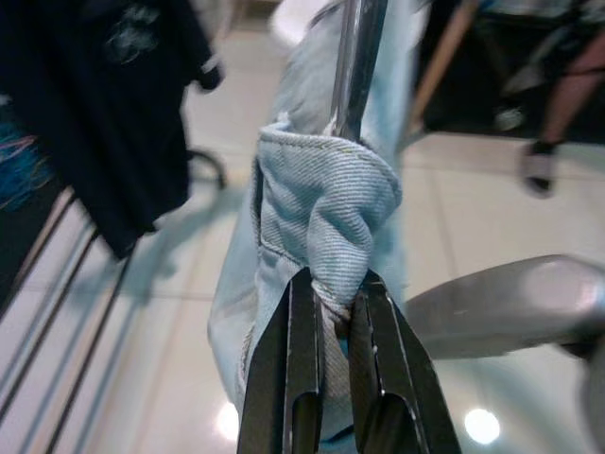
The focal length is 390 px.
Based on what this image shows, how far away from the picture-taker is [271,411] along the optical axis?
6.5 centimetres

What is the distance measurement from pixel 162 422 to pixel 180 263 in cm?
38.9

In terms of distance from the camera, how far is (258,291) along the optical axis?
0.137 metres

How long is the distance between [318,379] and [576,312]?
351 millimetres

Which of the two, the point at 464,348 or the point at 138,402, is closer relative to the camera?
the point at 464,348

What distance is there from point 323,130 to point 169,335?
913 mm

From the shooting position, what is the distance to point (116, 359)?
0.862 metres

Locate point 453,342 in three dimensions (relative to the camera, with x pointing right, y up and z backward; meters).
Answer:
(0.171, -0.132, -0.433)

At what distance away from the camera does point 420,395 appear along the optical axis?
0.218 ft

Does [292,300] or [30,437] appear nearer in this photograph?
[292,300]

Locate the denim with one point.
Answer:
(326, 217)

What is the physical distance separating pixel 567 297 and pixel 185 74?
2.408ft

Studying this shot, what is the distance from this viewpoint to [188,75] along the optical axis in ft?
2.477

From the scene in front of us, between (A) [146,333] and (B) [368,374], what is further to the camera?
(A) [146,333]

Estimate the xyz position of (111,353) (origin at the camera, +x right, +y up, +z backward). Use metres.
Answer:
(-0.443, -0.289, -0.868)

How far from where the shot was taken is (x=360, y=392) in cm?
7.5

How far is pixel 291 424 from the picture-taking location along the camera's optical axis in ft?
0.206

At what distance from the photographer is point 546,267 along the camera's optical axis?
35.8 cm
